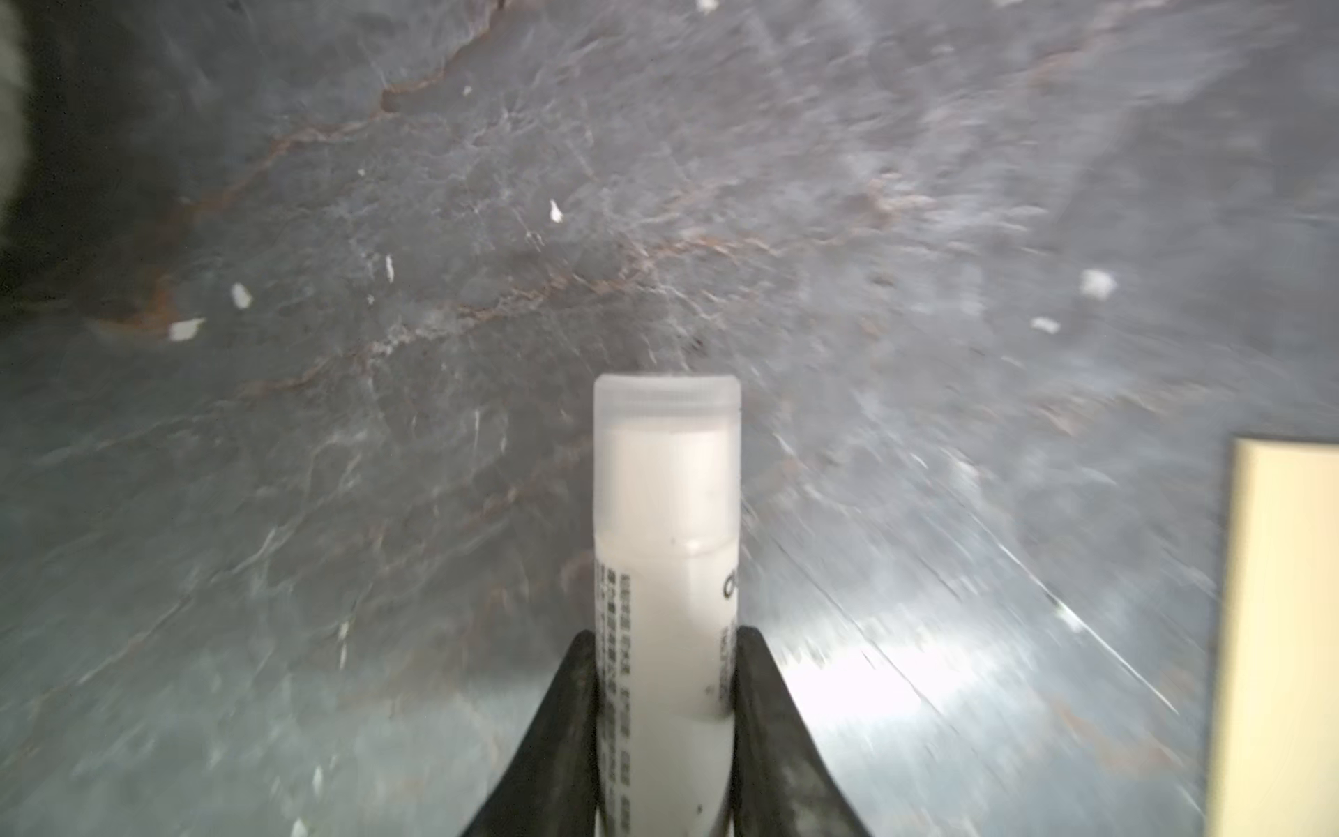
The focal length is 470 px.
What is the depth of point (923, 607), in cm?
11.5
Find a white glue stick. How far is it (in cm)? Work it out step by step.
Location: (671, 652)
Edges: (595, 605), (736, 606)
Apparent span = √((736 - 595)² + (606 - 605)²) = 141 px
Physical span ≈ 2.3 cm
Distance from the camera = focal length × physical span / apparent span = 470 × 2.3 / 141 = 7.7 cm
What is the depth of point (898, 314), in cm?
11.3
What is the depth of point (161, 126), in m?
0.10
